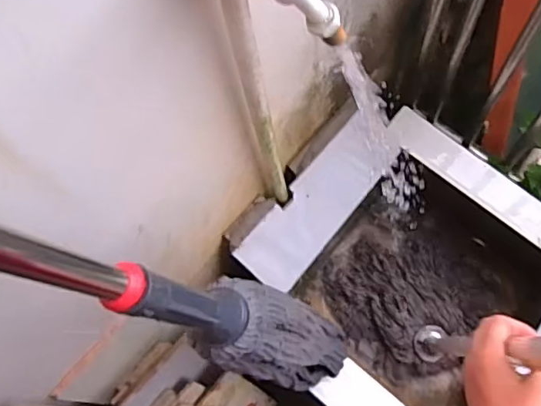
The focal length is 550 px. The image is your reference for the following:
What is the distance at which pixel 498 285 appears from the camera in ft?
3.499

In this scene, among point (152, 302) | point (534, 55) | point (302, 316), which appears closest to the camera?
point (152, 302)

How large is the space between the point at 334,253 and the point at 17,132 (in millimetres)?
773

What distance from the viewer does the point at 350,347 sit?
1.051m

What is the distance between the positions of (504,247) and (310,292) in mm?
399

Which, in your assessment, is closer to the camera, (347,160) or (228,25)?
(228,25)

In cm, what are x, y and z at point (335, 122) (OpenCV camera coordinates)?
(11.0, -13.4, 89.7)

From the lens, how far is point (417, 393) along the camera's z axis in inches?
40.38

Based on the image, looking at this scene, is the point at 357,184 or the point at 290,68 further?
the point at 357,184

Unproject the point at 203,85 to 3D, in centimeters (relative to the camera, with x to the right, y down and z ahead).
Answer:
(-6.5, -12.0, 56.2)

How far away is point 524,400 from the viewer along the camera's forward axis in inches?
16.77

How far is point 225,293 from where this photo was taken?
559 millimetres

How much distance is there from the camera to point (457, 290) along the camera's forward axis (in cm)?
104.5

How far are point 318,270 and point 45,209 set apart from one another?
68.3 cm

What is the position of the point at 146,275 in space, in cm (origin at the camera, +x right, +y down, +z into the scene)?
(-8.6, 5.0, 42.1)

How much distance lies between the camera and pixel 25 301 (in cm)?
67.9

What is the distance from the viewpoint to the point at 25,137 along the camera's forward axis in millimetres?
429

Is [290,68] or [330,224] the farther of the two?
[330,224]

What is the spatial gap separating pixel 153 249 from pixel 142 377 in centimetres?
23.3

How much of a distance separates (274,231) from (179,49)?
0.466 m

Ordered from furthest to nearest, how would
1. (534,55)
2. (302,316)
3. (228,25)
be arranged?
(534,55) → (302,316) → (228,25)

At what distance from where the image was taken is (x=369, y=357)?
1051mm

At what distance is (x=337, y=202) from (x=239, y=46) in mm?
484
